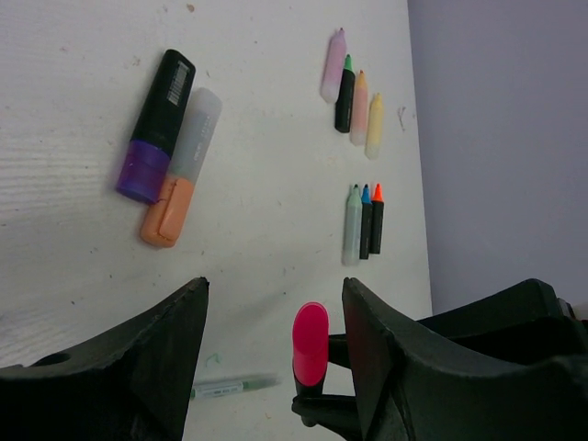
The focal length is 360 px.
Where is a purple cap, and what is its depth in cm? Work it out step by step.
Pixel: (145, 164)
Edges: (135, 199), (151, 145)
Span in pixels = sqrt((151 - 135)**2 + (199 - 145)**2) = 56 px
Physical span ~ 3.4 cm
Distance from the camera = focal length * physical span / span in pixels = 360 * 3.4 / 56 = 21.9 cm
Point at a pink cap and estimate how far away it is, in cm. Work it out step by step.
Pixel: (310, 322)
Edges: (293, 344), (327, 344)
Span in pixels = 327 - 293 = 34 px
Physical span ~ 1.6 cm
Distance from the camera = focal length * physical span / span in pixels = 360 * 1.6 / 34 = 16.9 cm
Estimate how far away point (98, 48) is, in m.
0.209
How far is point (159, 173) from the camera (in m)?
0.223
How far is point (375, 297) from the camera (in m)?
0.121
